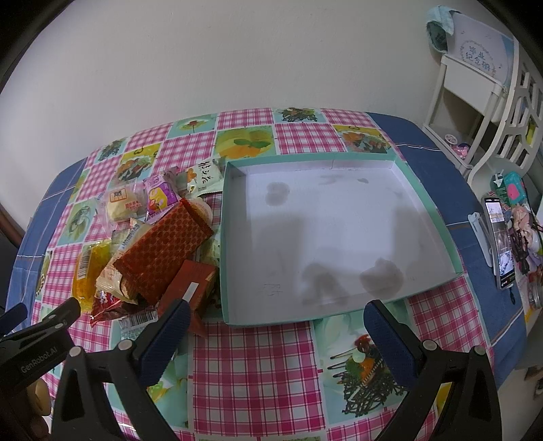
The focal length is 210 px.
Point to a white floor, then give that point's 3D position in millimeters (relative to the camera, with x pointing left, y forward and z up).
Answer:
[333,234], at (-73, 256, 6)

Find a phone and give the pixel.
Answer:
(499, 237)

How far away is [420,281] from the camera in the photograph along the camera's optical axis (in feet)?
0.705

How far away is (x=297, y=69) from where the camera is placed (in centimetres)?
36.9

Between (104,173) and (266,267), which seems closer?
(266,267)

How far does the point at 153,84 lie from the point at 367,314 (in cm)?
59.1

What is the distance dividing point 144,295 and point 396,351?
0.700 ft

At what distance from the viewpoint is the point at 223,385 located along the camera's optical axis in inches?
6.43

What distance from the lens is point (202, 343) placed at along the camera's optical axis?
0.190m

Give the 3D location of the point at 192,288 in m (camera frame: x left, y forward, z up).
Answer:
(0.080, 0.189, -0.049)

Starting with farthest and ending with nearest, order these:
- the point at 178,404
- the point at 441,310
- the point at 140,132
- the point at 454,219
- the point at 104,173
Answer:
the point at 140,132 > the point at 104,173 > the point at 454,219 > the point at 441,310 > the point at 178,404

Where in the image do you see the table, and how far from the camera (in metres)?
(251, 366), 0.176 metres

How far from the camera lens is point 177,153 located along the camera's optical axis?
1.189ft

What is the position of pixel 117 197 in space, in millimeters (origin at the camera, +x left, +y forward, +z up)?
(243, 250, 64)

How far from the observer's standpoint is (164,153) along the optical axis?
1.205 ft

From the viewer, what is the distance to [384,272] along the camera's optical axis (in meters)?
0.226

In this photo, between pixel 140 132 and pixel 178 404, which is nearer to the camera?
pixel 178 404

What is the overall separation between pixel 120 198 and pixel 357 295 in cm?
35.3

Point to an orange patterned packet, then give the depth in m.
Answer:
(160, 251), 0.200 m

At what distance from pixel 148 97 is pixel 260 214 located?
447 millimetres

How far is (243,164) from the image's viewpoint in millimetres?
298

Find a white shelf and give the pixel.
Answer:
(475, 85)
